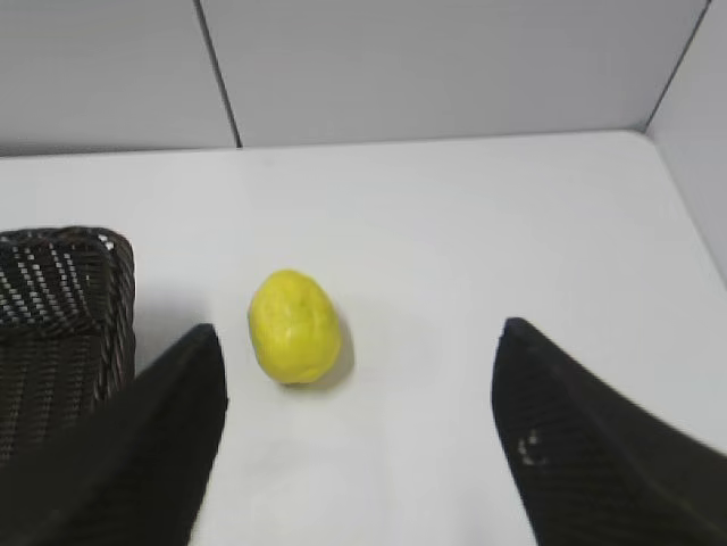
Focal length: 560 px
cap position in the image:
No cap in this image
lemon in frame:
True
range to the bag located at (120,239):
Not found
